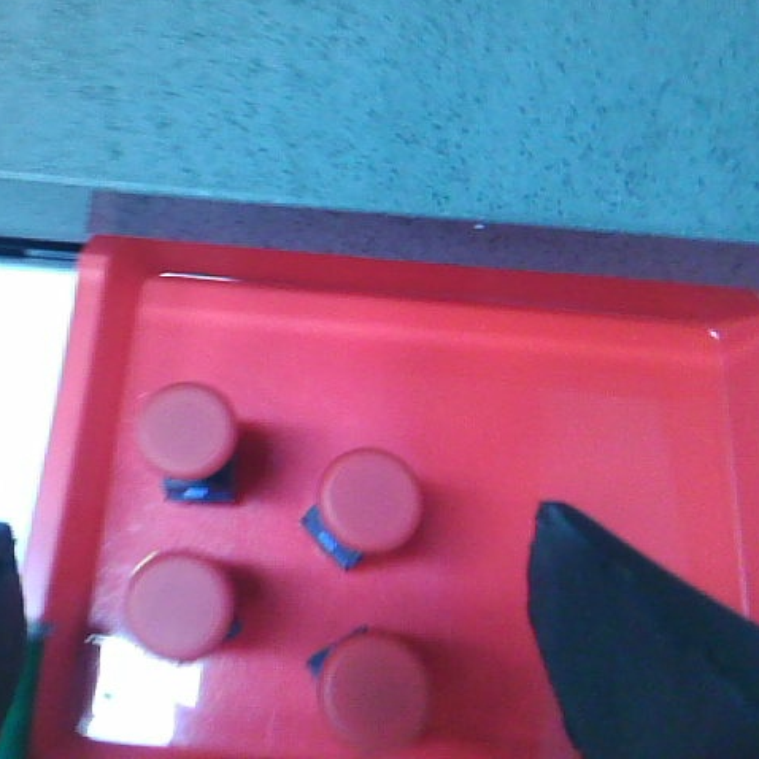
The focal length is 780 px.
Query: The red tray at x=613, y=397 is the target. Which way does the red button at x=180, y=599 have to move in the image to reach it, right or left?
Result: Right
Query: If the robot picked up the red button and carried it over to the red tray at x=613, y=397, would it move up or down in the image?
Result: Up
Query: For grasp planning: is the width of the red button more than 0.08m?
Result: No
